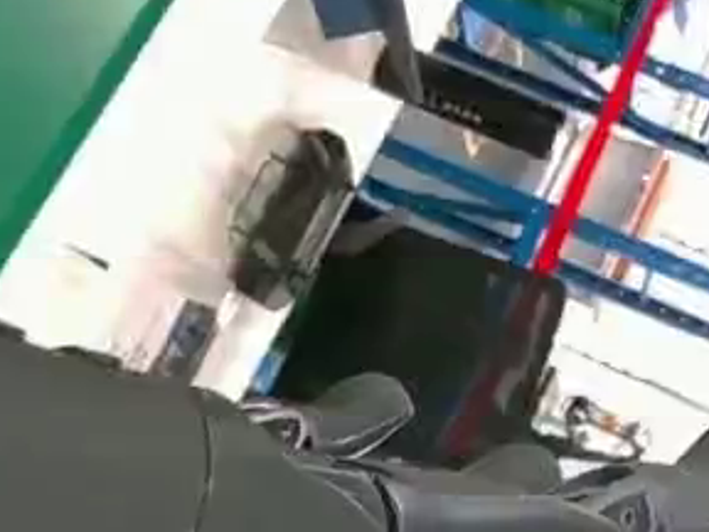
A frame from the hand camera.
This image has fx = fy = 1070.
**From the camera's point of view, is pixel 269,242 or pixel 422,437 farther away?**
Seen from the camera, of pixel 422,437 and pixel 269,242 the further one is pixel 422,437.

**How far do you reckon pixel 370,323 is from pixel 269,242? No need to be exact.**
Pixel 370,323 and pixel 269,242 sit about 4 feet from each other.

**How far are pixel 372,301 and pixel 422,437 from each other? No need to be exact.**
As the crow flies, pixel 372,301 to pixel 422,437 is 1 foot.

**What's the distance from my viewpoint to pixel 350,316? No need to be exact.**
Measured from the camera, pixel 350,316 is 7 feet away.

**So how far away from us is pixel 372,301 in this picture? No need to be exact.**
The camera sees pixel 372,301 at a depth of 7 feet.

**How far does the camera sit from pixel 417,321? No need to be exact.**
The depth of pixel 417,321 is 7 feet.

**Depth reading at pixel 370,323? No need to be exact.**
Seen from the camera, pixel 370,323 lies at a depth of 7 feet.

